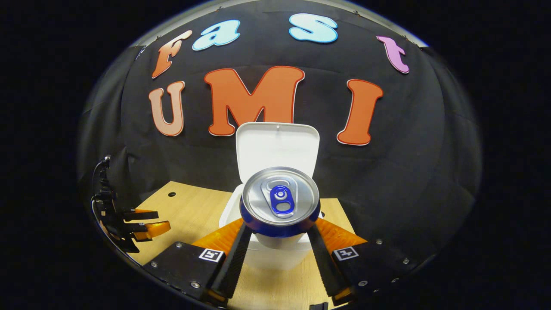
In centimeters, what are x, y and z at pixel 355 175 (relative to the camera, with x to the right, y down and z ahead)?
(36.5, 8.9, 55.6)

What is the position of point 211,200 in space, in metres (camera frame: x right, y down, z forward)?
(-0.343, 0.250, 0.643)

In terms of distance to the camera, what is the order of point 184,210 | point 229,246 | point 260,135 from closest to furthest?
point 229,246
point 260,135
point 184,210

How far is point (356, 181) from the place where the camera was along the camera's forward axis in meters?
0.57

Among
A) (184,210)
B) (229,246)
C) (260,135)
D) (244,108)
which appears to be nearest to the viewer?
(229,246)

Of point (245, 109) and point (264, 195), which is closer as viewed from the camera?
point (264, 195)

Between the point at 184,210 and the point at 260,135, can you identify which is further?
the point at 184,210

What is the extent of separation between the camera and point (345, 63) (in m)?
0.31

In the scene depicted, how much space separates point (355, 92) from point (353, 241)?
1.590ft

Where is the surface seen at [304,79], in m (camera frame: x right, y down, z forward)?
(0.091, -0.286, 0.364)

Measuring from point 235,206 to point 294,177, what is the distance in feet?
0.76

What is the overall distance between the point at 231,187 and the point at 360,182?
2.138 feet

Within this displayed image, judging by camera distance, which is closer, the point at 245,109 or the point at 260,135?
the point at 260,135

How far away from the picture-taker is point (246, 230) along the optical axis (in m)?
0.11

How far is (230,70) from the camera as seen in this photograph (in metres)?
0.35

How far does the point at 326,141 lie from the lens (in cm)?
47.6

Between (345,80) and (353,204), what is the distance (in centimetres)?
70.7

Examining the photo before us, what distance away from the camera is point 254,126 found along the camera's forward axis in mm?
280

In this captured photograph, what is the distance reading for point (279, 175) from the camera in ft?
0.34

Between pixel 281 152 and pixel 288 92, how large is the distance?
0.24 metres

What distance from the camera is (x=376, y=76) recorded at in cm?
31.1

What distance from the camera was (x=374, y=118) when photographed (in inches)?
15.72

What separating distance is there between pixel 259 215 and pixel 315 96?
43.3cm
